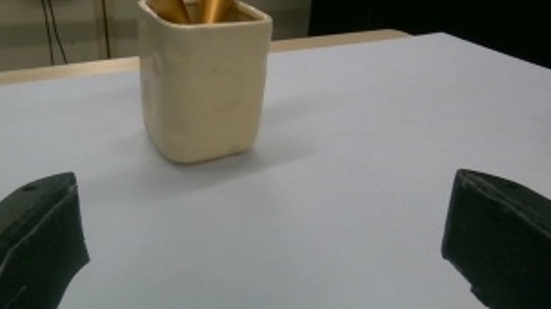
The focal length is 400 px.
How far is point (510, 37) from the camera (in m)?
1.058
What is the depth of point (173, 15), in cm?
25.9
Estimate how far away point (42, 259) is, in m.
0.075
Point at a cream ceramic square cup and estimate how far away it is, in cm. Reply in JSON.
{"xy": [202, 59], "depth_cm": 25.8}
